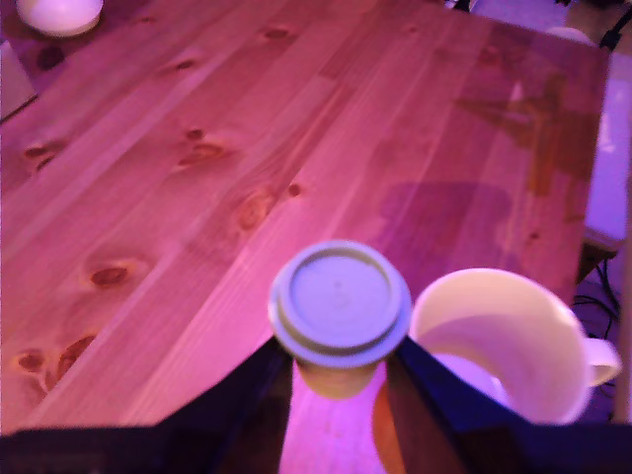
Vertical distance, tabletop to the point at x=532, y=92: 0 mm
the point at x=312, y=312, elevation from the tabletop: 170 mm
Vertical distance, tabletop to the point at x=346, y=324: 170 mm
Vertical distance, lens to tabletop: 269 mm
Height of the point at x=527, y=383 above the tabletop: 27 mm
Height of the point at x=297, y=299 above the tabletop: 170 mm
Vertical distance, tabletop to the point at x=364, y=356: 167 mm
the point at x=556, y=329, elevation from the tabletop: 69 mm
